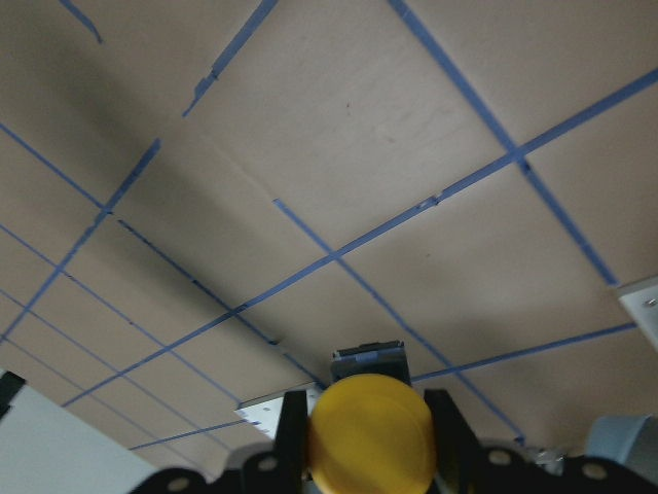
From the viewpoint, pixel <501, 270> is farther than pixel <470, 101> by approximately twelve centimetres.
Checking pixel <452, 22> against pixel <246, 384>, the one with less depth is pixel <452, 22>.
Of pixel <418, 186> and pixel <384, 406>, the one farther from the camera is pixel <418, 186>.
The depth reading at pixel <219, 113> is fifty centimetres.
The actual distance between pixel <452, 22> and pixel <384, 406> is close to thirty-three centimetres.
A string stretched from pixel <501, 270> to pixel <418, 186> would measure fourteen centimetres.
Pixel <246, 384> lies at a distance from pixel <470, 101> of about sixty-nine centimetres.
